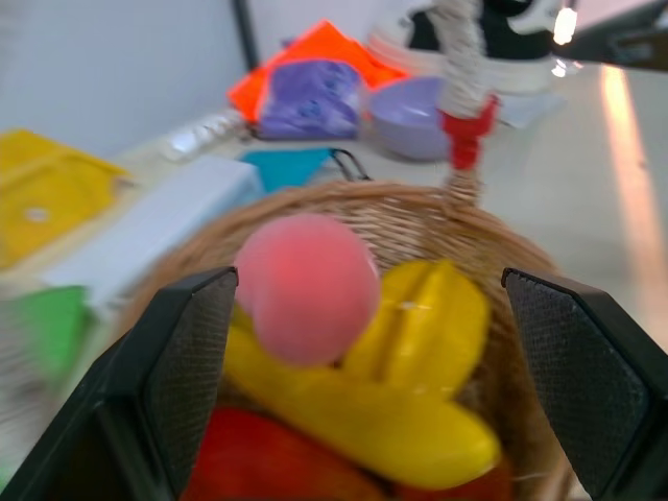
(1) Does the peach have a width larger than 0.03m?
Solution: Yes
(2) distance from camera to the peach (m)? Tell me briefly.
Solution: Somewhere near 0.171m.
